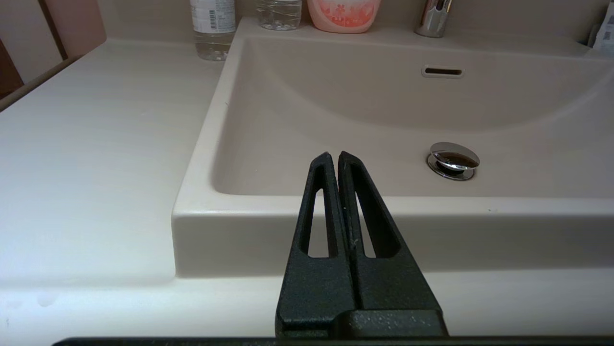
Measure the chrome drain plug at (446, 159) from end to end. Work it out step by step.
True size: about 5.8 cm
Edges: (430, 154), (475, 169)
Size in the image = sqrt((475 - 430)^2 + (169 - 154)^2) = 47 px
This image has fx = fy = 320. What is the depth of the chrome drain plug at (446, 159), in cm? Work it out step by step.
Distance = focal length * true size / size in the image = 320 * 5.8 / 47 = 39.5 cm
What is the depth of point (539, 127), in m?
0.478
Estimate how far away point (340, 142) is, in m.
0.432
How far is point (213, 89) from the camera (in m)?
0.391
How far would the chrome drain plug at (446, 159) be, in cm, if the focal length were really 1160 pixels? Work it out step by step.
Distance = focal length * true size / size in the image = 1160 * 5.8 / 47 = 143.1 cm
